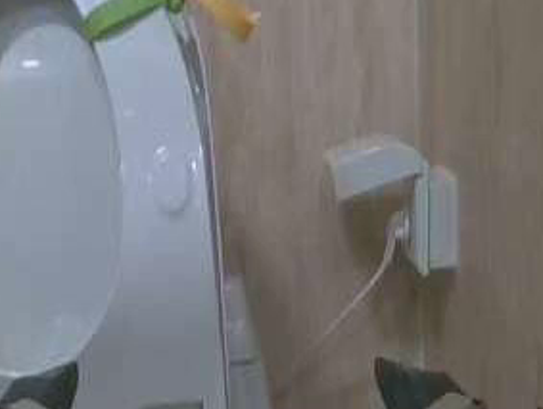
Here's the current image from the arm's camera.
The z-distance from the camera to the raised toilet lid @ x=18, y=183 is 24.6 in.
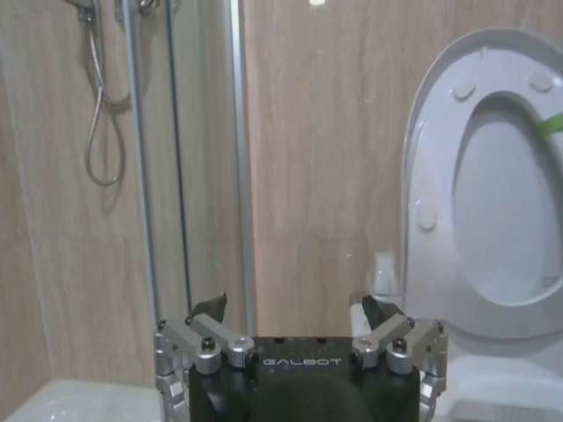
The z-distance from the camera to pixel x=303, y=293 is 36.8 in.
